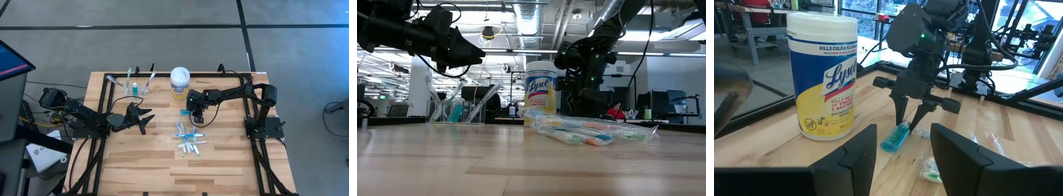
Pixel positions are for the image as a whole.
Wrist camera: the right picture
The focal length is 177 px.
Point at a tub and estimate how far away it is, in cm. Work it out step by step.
Pixel: (825, 82)
Opposite edges: (821, 13), (821, 140)
Size in the image = 140 - 13 = 127 px
True size ≈ 21.1 cm
Distance = focal length × true size / size in the image = 177 × 21.1 / 127 = 29.4 cm
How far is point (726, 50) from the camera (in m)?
3.415
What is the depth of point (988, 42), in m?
0.525
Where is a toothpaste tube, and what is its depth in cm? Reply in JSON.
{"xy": [895, 136], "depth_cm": 33.5}
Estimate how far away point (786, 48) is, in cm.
378.9
